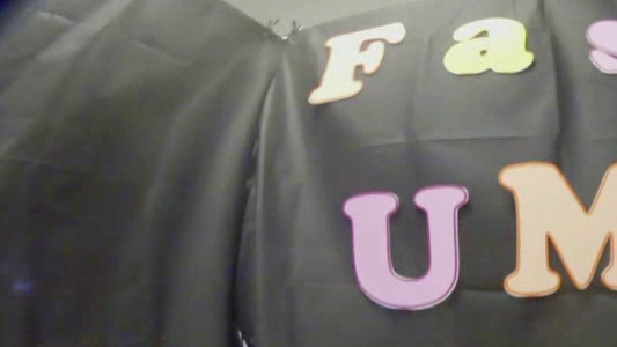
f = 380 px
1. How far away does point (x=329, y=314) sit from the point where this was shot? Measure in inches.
About 34.2 in.
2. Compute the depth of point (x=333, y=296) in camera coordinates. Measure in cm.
About 87.8 cm.
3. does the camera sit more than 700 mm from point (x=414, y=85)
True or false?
True.
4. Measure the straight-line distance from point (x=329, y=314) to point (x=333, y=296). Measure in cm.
About 5.1 cm.
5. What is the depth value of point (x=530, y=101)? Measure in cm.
About 78.1 cm.
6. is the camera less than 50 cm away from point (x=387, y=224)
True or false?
False.
